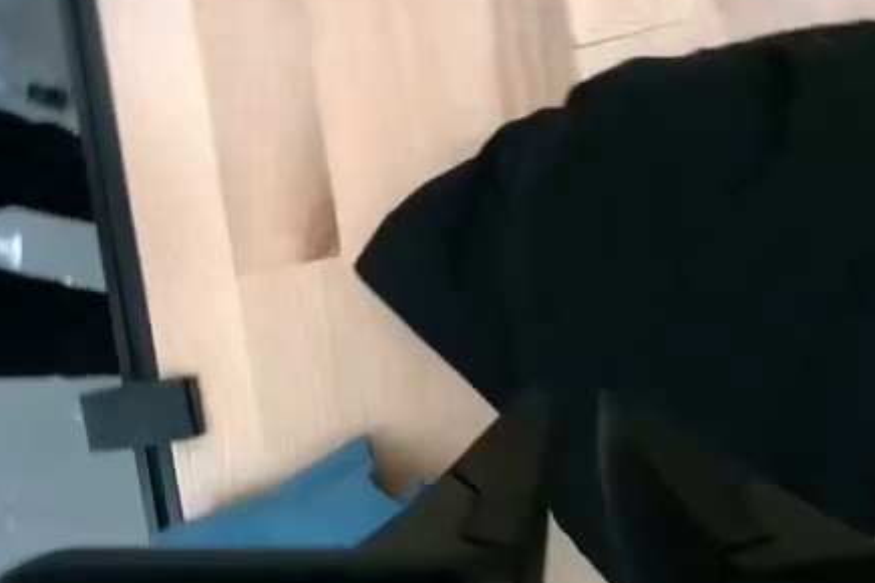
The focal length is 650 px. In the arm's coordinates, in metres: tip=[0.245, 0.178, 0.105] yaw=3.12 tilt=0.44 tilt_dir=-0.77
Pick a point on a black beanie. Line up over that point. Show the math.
Black beanie: at (767, 258)
Spot straight below the gripper: (627, 358)
Gap right in the image ≈ 0.033 m
Gap up in the image ≈ 0.026 m
Image right, in the arm's axes = (cos(yaw), sin(yaw)) = (cos(3.12), sin(3.12)) = (-1.000, 0.022)
Image up, in the arm's axes = (-sin(yaw), cos(yaw)) = (-0.022, -1.000)
Move = gap right * image right + gap up * image up = 0.033 * (-1.000, 0.022) + 0.026 * (-0.022, -1.000) = (-0.034, -0.025) m
New position = tip + move = (0.245, 0.178) + (-0.034, -0.025) = (0.211, 0.153) m
Distance to move = sqrt((-0.034)^2 + (-0.025)^2) = 0.042 m
Lined up before the move (within 0.02 m)? 0.042 >= 0.02, so no
